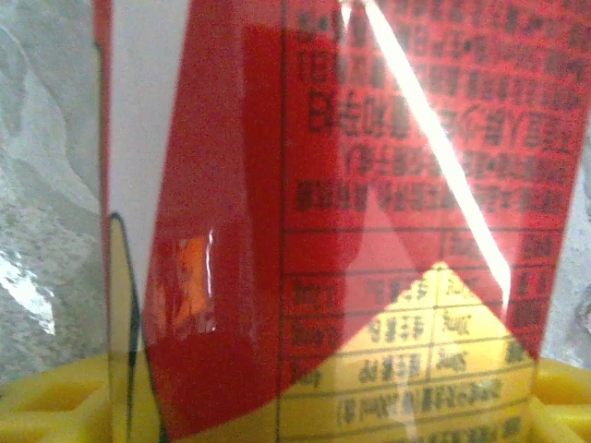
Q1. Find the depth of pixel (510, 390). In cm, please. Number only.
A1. 5.3

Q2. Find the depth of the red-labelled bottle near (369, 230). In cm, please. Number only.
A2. 4.6

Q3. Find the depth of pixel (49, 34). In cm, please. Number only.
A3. 7.8

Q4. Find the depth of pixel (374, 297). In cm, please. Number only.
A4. 4.7

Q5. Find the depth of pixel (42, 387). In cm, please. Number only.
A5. 6.7

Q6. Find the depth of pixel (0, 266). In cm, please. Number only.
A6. 8.1

